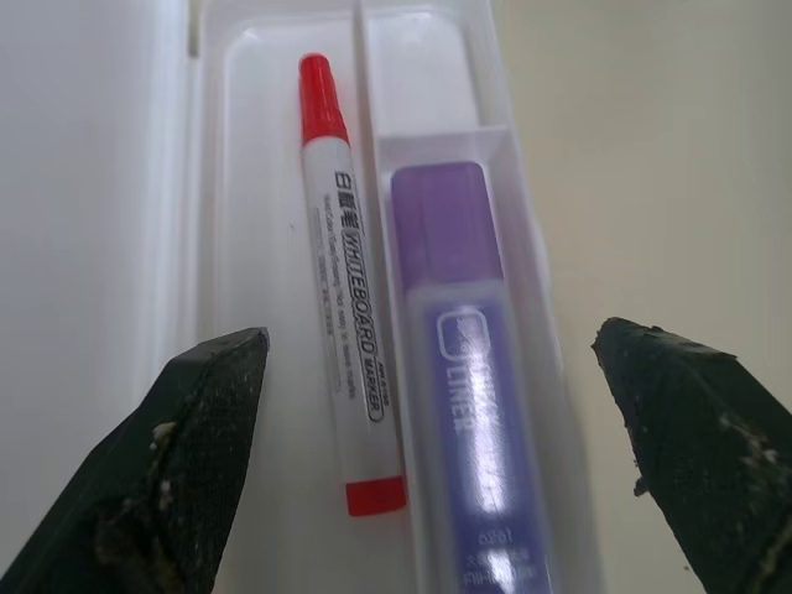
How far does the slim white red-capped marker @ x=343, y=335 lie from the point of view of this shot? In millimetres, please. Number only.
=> 132
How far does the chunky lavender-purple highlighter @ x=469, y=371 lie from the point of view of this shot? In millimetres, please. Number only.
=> 118
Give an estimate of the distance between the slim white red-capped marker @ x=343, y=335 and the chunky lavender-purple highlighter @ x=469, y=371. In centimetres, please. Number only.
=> 3.5
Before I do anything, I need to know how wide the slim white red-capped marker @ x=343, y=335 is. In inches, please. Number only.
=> 0.6
